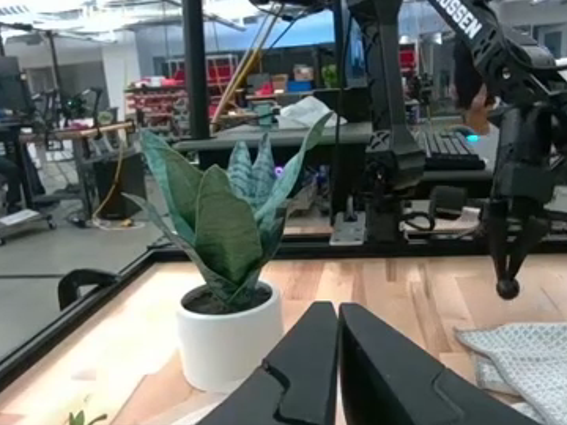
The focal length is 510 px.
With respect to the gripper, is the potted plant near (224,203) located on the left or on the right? I'd say left.
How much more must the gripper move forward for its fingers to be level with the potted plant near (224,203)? 10.9 in ahead.
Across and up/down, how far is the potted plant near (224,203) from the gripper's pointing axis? Go 2.4 in left and 2.1 in down.
